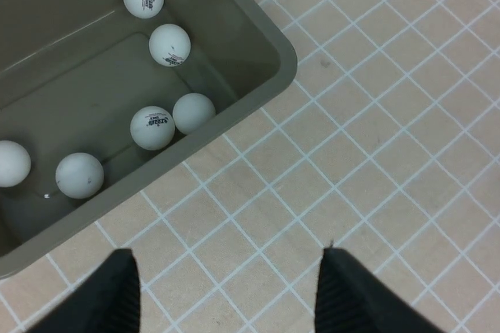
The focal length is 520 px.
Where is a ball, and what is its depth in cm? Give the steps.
Pixel: (168, 39)
Edge pixels: (169, 23), (169, 66)
Size in pixels = 66 − 23 = 43 px
Actual size ≈ 3.9 cm
Distance = focal length × actual size / size in pixels = 520 × 3.9 / 43 = 47.2 cm
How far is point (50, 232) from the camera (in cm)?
36.5
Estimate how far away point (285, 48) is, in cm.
43.2
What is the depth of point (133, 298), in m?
0.106
